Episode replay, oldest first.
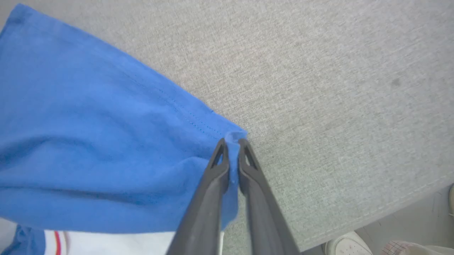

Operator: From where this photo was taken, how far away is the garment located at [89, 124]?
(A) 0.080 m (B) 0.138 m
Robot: B
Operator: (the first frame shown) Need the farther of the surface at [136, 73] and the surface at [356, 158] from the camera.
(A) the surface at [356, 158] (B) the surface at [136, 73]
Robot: B
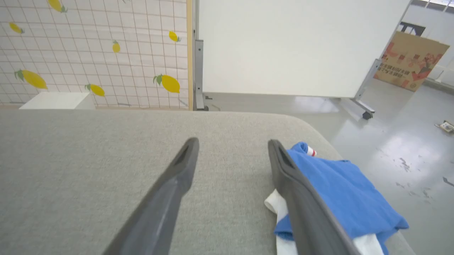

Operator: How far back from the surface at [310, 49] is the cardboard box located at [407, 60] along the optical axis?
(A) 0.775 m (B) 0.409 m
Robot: A
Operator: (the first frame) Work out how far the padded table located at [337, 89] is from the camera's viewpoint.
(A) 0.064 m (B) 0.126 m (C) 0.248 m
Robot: B
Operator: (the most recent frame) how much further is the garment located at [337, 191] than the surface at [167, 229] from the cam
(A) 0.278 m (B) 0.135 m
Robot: B
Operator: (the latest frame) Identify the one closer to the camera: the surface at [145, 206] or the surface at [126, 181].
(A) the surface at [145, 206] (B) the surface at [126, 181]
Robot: A
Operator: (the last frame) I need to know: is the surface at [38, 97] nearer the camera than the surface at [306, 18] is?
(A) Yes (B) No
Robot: A
